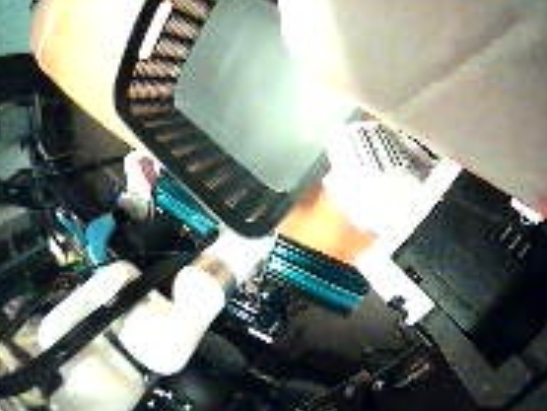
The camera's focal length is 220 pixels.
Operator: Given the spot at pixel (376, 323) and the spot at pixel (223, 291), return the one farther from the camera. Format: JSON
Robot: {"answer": "spot at pixel (376, 323)"}
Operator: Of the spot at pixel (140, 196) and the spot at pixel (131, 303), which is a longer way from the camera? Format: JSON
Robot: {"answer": "spot at pixel (140, 196)"}
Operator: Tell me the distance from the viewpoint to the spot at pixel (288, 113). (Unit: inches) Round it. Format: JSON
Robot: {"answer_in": 13}
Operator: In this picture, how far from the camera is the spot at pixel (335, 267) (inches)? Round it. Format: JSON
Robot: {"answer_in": 18}
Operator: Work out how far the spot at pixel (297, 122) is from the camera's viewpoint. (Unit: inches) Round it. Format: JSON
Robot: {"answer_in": 13}
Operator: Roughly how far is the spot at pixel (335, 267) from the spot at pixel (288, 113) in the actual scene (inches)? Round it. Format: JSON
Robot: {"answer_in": 13}
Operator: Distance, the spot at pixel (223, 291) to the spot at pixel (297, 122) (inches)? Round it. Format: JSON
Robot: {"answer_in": 12}
